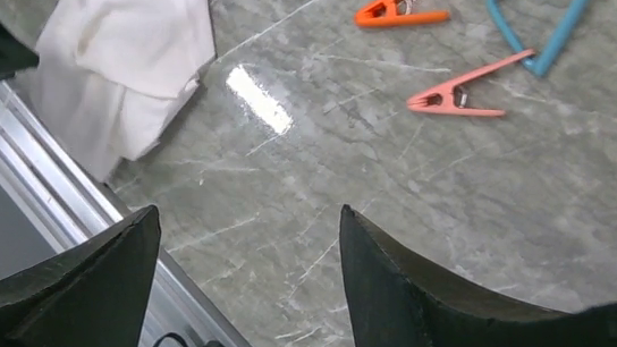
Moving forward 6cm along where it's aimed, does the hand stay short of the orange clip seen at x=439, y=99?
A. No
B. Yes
B.
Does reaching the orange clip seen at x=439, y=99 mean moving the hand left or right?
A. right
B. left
A.
